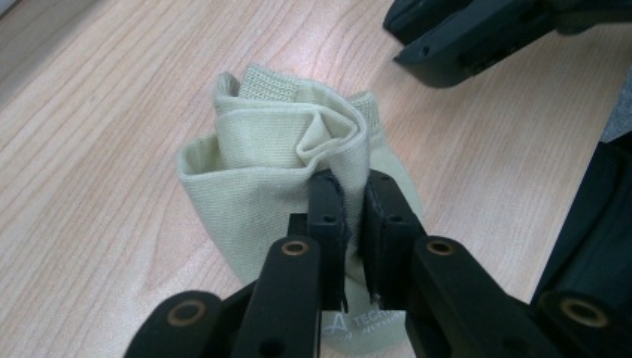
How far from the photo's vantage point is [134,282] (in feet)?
0.38

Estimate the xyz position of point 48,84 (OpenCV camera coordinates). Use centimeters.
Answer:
(-10.6, -3.7, 12.6)

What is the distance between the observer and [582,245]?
0.20 m

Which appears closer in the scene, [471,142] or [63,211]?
[63,211]

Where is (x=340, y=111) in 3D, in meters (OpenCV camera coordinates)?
(0.007, -0.020, 0.093)

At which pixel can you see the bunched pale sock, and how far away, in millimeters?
(276, 140), 92 millimeters

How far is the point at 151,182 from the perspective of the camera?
0.404 feet

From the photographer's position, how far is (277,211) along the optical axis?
0.285 ft

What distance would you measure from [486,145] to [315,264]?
0.11 m

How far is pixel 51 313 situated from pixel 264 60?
123 millimetres

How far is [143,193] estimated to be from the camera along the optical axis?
0.401 ft

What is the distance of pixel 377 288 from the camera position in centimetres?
7.5

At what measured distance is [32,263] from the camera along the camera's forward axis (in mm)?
114

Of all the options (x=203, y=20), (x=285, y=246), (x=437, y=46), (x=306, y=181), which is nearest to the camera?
(x=285, y=246)

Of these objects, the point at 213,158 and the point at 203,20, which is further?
the point at 203,20

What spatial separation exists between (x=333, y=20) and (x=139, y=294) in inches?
5.34

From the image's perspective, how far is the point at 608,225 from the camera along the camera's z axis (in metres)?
0.20

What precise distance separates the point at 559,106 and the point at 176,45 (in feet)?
0.56
